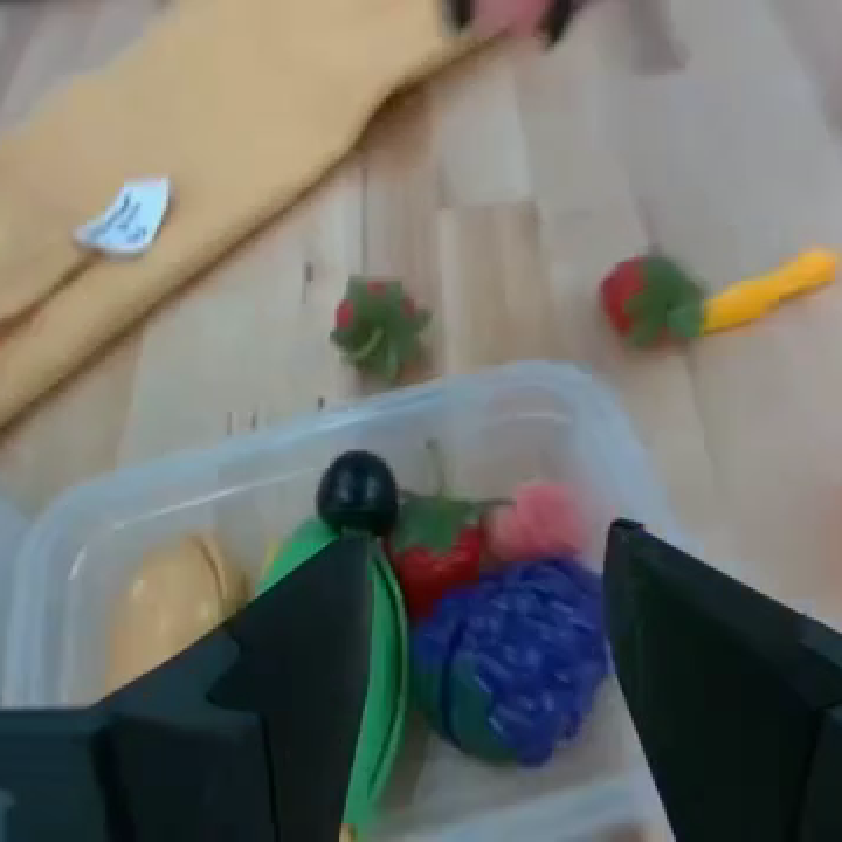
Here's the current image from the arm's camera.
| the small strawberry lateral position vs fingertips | left by 2.1 centimetres |
